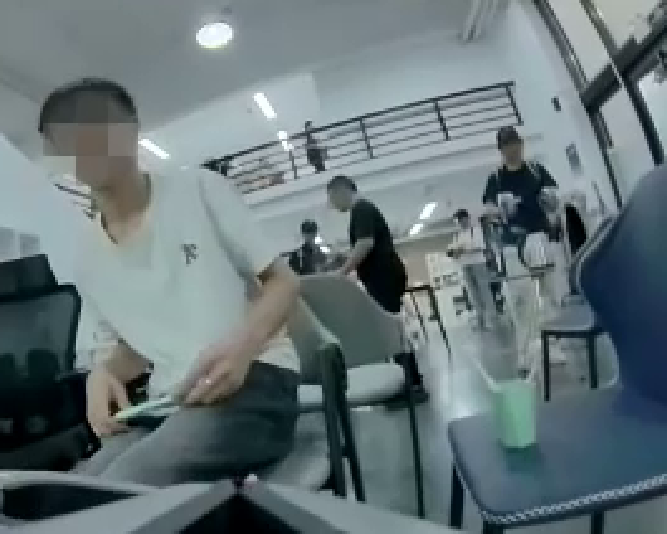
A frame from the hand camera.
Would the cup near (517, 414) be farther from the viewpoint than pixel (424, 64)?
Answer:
Nope
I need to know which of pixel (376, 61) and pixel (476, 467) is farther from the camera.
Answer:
Pixel (376, 61)
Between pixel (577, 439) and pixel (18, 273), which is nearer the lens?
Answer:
Pixel (577, 439)
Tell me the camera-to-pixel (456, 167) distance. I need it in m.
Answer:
5.75 m
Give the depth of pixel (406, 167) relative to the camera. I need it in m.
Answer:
5.81 m
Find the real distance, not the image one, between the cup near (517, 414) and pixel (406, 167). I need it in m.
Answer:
5.60 m
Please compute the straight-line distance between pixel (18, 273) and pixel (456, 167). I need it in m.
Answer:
5.73 m
